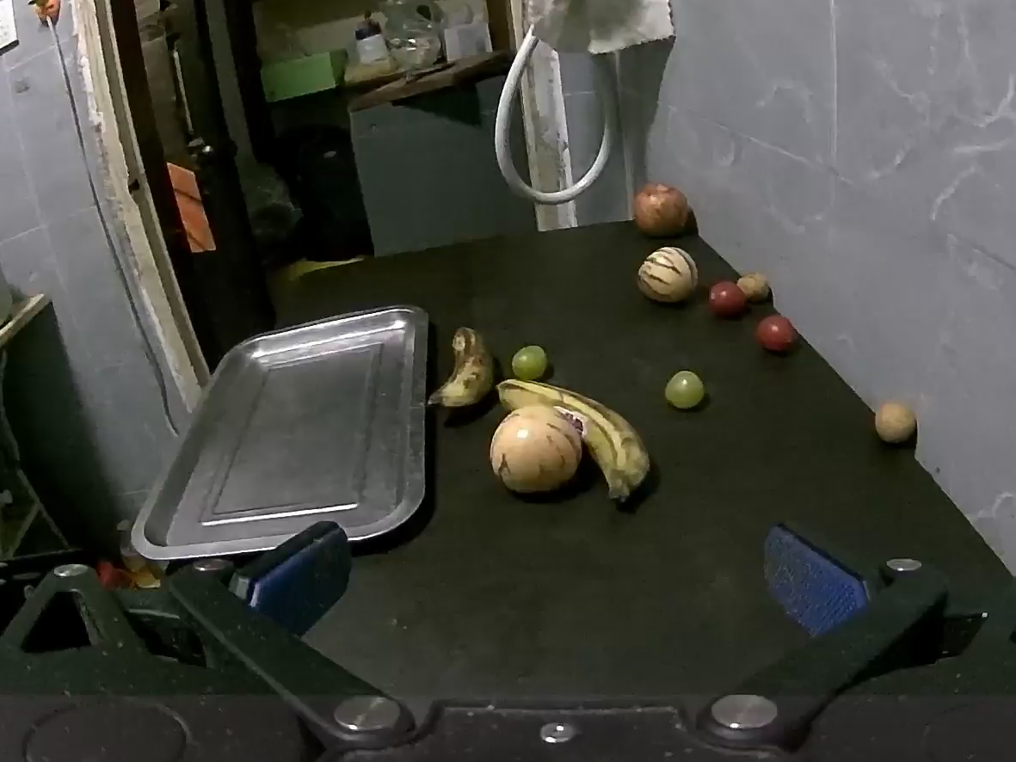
check: width of the striped melon at (535, 449) < 100 millimetres? Write 1 for yes and 0 for no.
Answer: 1
For this image, determine the depth of the small brown fruit at (895, 421).
Answer: I'd say 369 millimetres.
Which sits in front relative to the camera, the striped melon at (535, 449) or the grapes at (686, 389)?
Answer: Should be the striped melon.
Which one is closer to the lens, the spotted banana at (466, 370) or the long banana at (593, 428), in this image?
Answer: I'd say the long banana.
